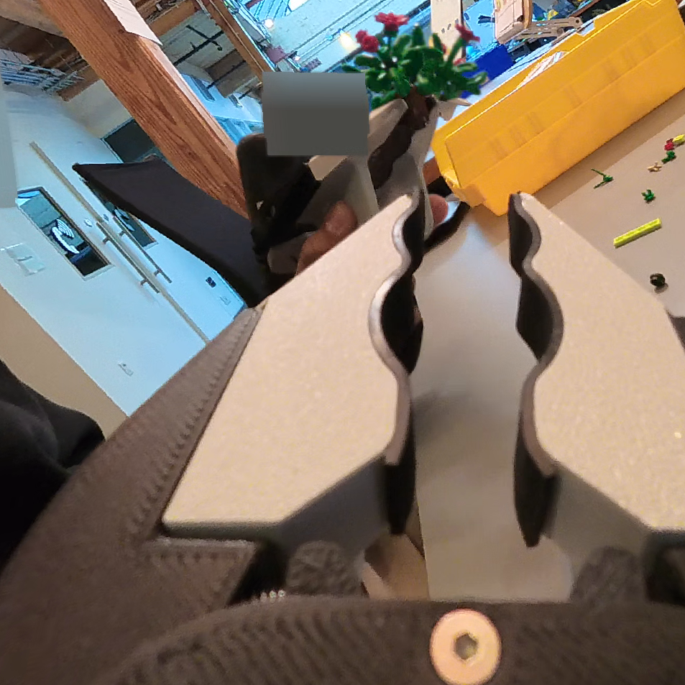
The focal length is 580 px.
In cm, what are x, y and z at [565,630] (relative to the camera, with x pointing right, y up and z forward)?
(2.0, -2.5, 5.3)

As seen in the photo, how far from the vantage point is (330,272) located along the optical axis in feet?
0.35

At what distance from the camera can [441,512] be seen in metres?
0.27

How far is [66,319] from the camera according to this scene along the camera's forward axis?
14.490 ft

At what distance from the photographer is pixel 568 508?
7.0 centimetres

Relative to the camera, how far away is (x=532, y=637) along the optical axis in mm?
53

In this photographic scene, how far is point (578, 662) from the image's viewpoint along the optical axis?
5.1cm

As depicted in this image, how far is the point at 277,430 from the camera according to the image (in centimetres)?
8.0

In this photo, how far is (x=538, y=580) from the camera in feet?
0.64

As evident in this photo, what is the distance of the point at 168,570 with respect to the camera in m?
0.07
